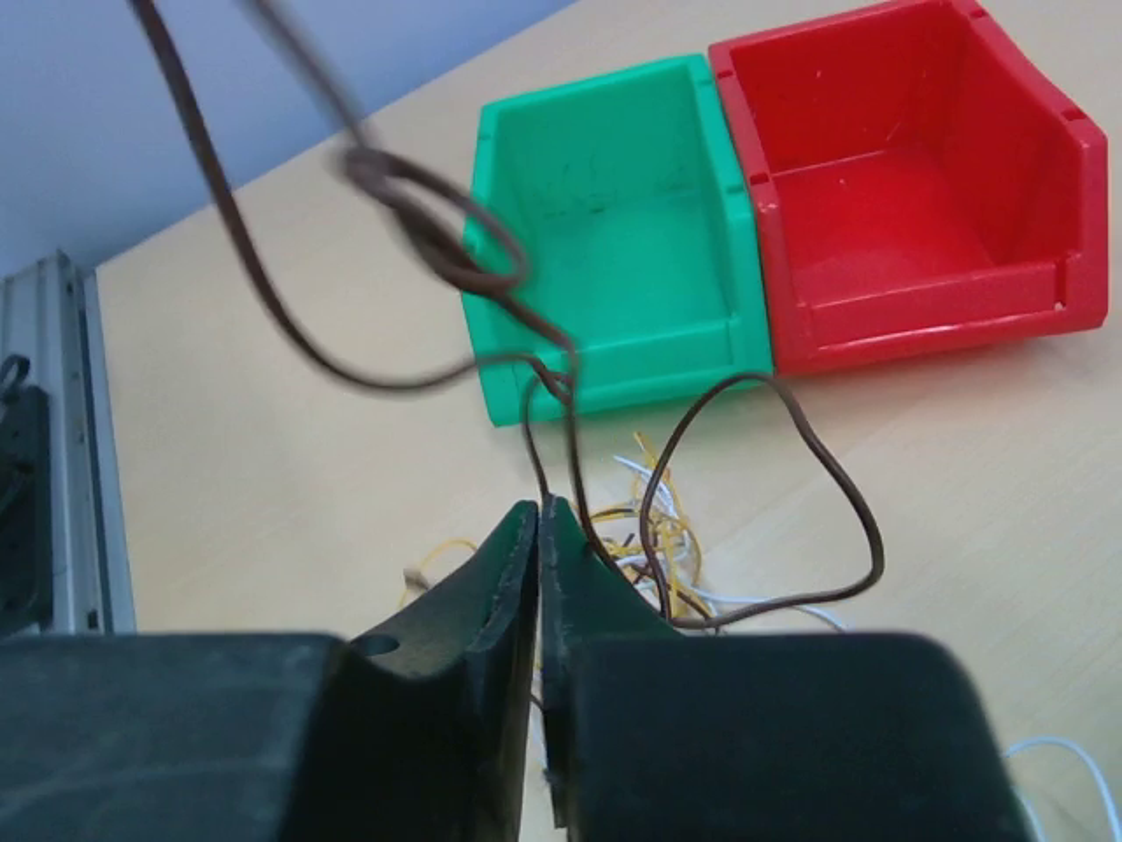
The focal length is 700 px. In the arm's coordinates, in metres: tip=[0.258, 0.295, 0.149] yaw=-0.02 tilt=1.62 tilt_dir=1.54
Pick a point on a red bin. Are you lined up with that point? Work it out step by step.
Red bin: pixel (930, 283)
Where the gripper would land if lowered straight down: (640, 720)
Offset right in the image ≈ 0.131 m
Offset up in the image ≈ 0.131 m
Image right, in the arm's axes = (cos(yaw), sin(yaw)) = (cos(-0.02), sin(-0.02)) = (1.000, -0.020)
Image up, in the arm's axes = (-sin(yaw), cos(yaw)) = (0.020, 1.000)
Move = offset right × image right + offset up × image up = 0.131 × (1.000, -0.020) + 0.131 × (0.020, 1.000) = (0.134, 0.128) m
Goal = tip + move = (0.258, 0.295) + (0.134, 0.128) = (0.392, 0.423) m
Distance to move = √(0.134² + 0.128²) = 0.185 m
Lined up (within 0.02 m)? 0.185 ≥ 0.02, so no
